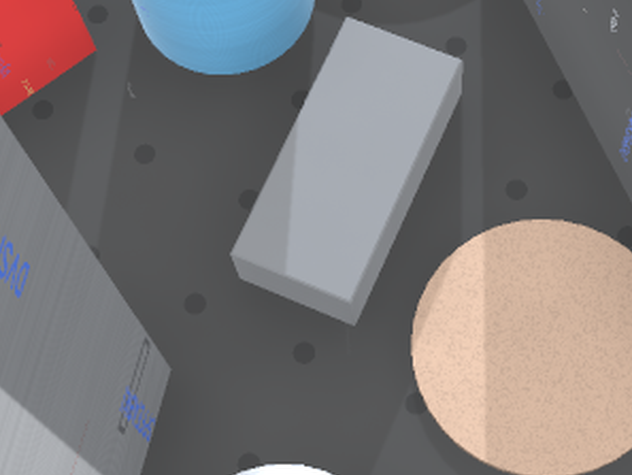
Tell me if the block @ 350,171 is nearer to the camera than 100 cm. Answer yes or no. Yes
Tell me if the surface at 398,130 is nearer to the camera than 30 cm. Answer yes or no. No
Tell me if the surface at 358,141 is nearer to the camera than 100 cm. Answer yes or no. Yes
Tell me if the surface at 211,267 is nearer to the camera than 29 cm. Answer yes or no. No
Tell me if the surface at 594,375 is nearer to the camera than 20 cm. Answer yes or no. No
Tell me if the surface at 426,250 is nearer to the camera than 130 cm. Answer yes or no. Yes
Estimate the real-world distance between the surface at 343,122 and the block @ 350,171. Use cm. Number only. 1.9
